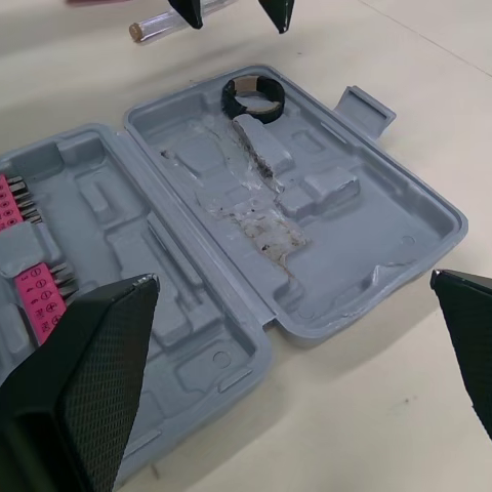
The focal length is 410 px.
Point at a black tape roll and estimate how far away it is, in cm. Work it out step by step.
Location: (245, 84)
Edge pixels: (221, 99), (284, 99)
Size in pixels = 284 - 221 = 63 px
Real size: about 4.4 cm
Distance = focal length * real size / size in pixels = 410 * 4.4 / 63 = 28.6 cm
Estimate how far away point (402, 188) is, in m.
0.238
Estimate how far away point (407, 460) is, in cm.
16.6
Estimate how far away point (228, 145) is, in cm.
26.9
